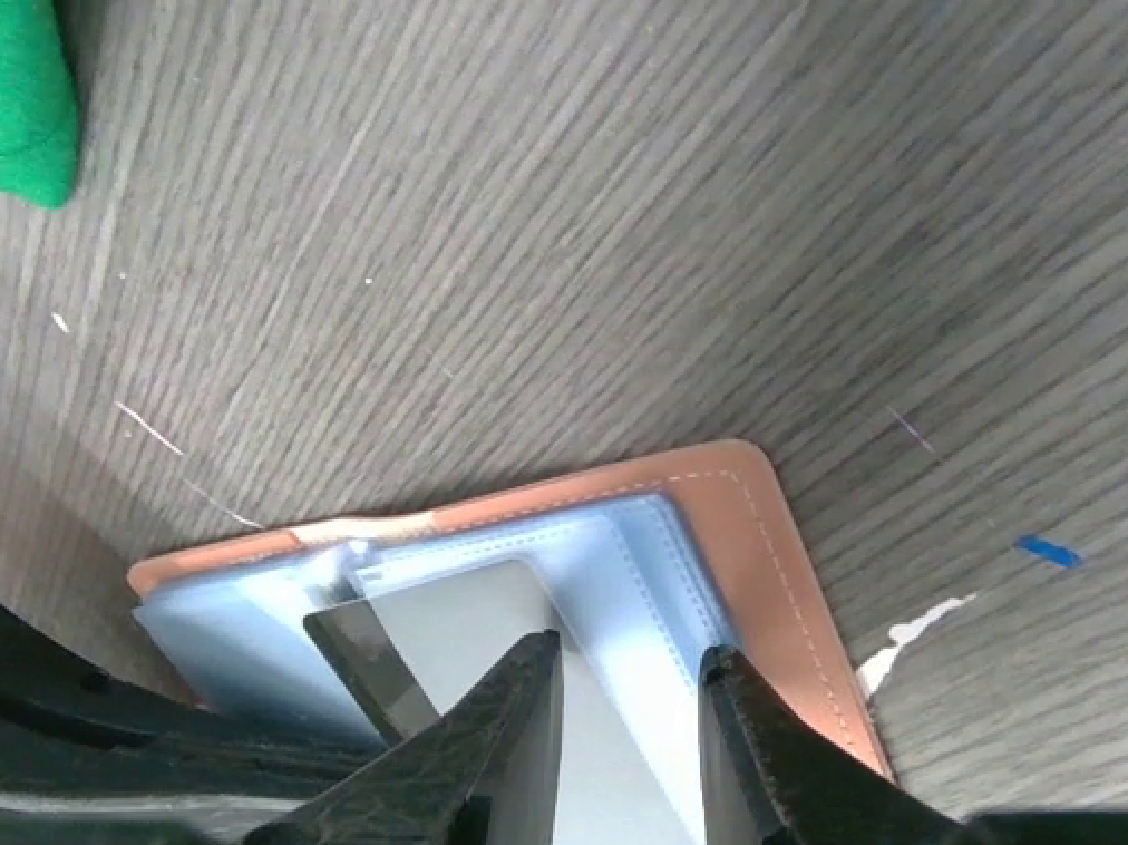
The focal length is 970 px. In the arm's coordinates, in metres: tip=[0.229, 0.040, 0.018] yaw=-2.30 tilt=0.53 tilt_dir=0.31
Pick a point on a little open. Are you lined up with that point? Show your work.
Little open: at (631, 654)
Where the gripper would land: (652, 630)
Error right in the picture ≈ -0.003 m
Error up in the picture ≈ -0.007 m
Picture right, in the arm's axes = (cos(yaw), sin(yaw)) = (cos(-2.30), sin(-2.30)) = (-0.666, -0.746)
Picture up, in the arm's axes = (-sin(yaw), cos(yaw)) = (0.746, -0.666)
Move = error right × picture right + error up × picture up = -0.003 × (-0.666, -0.746) + (-0.007) × (0.746, -0.666) = (-0.003, 0.007) m
New position = tip + move = (0.229, 0.040) + (-0.003, 0.007) = (0.226, 0.047) m
Distance to move = √((-0.003)² + 0.007²) = 0.008 m
Lined up (within 0.02 m)? 0.008 < 0.02, so yes
